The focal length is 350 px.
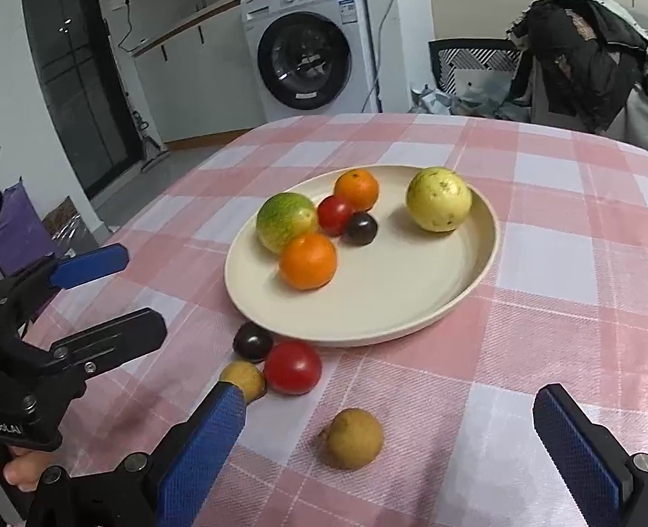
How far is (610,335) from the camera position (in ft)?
0.512

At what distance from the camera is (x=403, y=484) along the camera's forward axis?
136 mm

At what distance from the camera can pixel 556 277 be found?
202 mm

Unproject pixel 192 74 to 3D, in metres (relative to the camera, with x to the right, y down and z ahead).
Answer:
(-0.892, -1.206, 1.918)

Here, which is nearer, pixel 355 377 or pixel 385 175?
pixel 355 377

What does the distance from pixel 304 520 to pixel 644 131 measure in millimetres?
1266

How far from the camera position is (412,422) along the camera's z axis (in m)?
0.159

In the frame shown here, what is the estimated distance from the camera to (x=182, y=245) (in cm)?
35.7

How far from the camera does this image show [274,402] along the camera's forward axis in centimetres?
18.9

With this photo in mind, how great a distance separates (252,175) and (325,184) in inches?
6.23

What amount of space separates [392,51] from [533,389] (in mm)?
1515

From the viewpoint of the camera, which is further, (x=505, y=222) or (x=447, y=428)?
(x=505, y=222)

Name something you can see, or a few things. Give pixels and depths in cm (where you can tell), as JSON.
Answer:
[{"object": "brown fruit", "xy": [355, 438], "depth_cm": 13.8}, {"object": "plate", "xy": [431, 308]}]

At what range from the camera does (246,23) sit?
142.5 centimetres

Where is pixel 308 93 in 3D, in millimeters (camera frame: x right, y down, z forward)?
(-102, -804, 1533)

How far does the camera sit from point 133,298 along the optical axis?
31.1cm

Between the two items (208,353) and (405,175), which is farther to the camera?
(405,175)

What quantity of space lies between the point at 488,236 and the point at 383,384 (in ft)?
0.404
